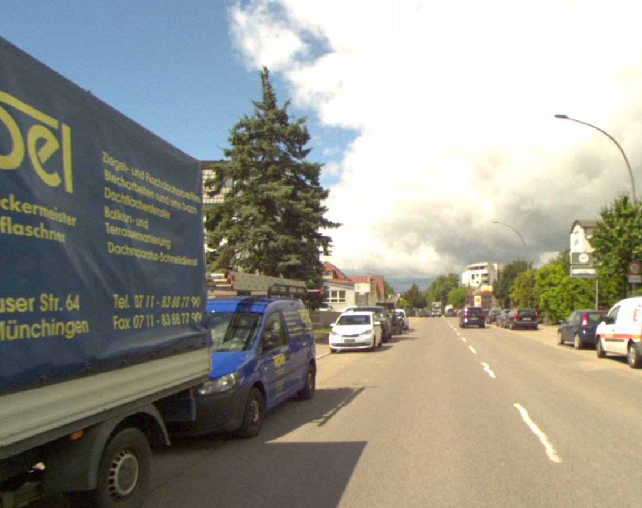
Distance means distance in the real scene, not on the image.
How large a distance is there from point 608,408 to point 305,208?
17.8 m

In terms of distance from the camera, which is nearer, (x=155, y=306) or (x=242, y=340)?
(x=155, y=306)

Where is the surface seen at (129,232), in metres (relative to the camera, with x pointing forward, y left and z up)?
(4.37, 1.35, 0.13)

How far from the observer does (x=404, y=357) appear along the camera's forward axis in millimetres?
16761

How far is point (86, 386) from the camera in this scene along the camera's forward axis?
3594 millimetres

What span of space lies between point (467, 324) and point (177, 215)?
107 feet

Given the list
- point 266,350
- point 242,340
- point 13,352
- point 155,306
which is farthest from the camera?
point 242,340

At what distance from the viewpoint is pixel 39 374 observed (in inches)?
127

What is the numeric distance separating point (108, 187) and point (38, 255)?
38.3 inches

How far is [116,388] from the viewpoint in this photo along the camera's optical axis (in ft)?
12.9

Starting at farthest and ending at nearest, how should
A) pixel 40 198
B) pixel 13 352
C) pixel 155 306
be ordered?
pixel 155 306 > pixel 40 198 > pixel 13 352

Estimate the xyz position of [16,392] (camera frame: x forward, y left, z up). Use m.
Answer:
(3.05, 1.53, -0.75)

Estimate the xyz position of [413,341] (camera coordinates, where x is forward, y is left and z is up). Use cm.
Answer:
(2437, -470, -426)

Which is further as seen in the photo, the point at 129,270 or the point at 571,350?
the point at 571,350

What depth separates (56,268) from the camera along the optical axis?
355cm

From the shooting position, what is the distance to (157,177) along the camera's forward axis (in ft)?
15.8

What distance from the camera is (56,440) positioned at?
3392mm

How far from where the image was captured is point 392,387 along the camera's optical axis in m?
10.6

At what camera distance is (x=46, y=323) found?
3.33 m

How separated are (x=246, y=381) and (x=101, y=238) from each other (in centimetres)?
299

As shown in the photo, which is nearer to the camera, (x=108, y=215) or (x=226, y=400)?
(x=108, y=215)

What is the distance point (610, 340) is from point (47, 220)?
13.6 metres

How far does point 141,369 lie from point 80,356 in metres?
0.65
